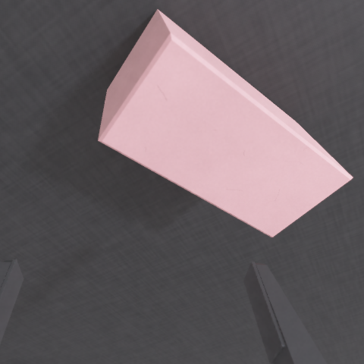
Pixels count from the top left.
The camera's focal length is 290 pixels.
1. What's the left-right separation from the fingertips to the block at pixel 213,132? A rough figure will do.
Right 3 cm.
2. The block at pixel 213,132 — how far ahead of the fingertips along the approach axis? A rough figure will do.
3 cm.
